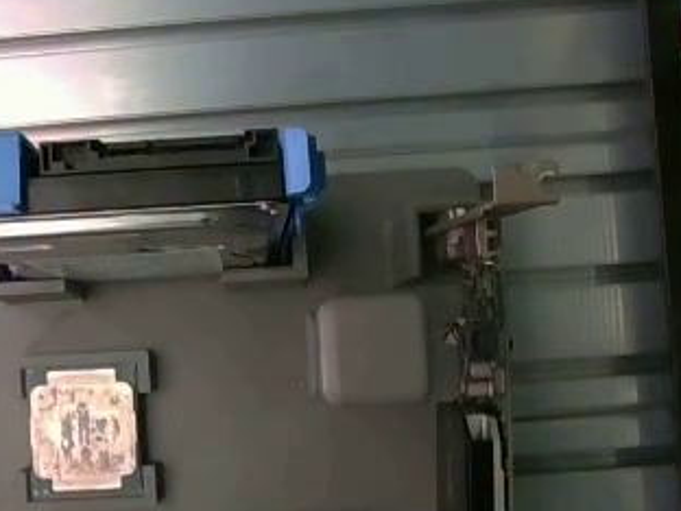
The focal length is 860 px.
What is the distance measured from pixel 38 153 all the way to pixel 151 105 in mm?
159

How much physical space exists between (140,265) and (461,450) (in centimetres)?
12.8

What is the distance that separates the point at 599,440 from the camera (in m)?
0.380

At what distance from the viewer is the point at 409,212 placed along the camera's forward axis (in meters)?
0.341

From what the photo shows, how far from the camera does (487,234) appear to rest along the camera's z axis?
29.7 cm

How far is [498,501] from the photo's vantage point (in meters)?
0.290

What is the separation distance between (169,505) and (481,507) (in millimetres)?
135

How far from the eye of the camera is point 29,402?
346mm

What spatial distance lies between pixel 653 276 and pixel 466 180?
0.302 feet

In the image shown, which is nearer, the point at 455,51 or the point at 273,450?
the point at 273,450

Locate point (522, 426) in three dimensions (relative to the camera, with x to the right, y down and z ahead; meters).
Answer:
(0.078, 0.074, 0.378)

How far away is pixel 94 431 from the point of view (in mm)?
337

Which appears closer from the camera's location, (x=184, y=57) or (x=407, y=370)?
(x=407, y=370)

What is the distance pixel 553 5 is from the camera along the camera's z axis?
40.0 centimetres

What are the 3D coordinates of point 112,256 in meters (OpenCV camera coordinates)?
(-0.072, 0.000, 0.267)

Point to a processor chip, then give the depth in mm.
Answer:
(84, 429), 336 mm

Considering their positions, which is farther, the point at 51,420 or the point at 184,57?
the point at 184,57

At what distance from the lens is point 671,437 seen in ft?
1.255
